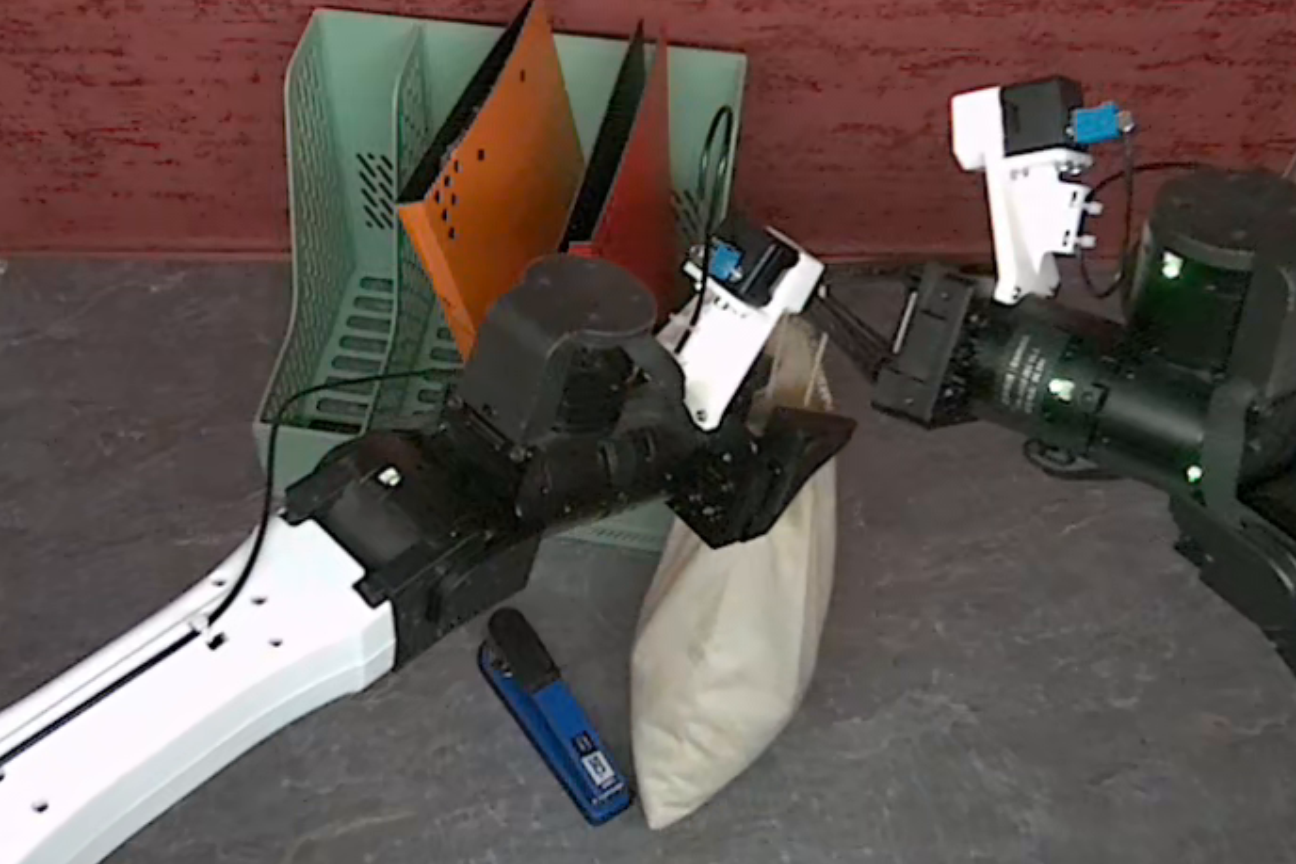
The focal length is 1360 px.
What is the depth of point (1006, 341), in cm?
55.3
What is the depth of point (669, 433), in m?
0.62
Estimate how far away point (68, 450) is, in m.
1.11
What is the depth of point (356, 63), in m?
1.04
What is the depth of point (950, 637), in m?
1.00
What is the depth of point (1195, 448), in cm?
50.6
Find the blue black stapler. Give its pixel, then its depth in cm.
(549, 712), 91.3 cm
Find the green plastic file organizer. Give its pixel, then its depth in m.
(366, 100), 1.050 m
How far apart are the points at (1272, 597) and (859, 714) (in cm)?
52.5
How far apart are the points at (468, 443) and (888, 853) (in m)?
0.51
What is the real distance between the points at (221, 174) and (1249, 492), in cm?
92.7
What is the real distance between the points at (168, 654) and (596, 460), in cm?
20.1
